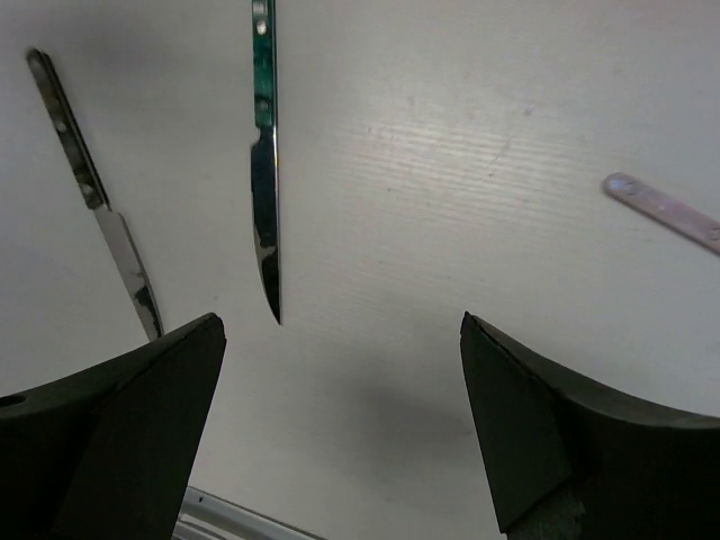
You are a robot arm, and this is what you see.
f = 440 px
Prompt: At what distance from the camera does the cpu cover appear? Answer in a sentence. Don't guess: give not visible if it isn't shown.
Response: not visible

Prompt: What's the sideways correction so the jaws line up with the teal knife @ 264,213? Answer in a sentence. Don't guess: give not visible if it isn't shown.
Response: I need to move sideways to line up with the teal knife @ 264,213, and the move is 5.4 centimeters left.

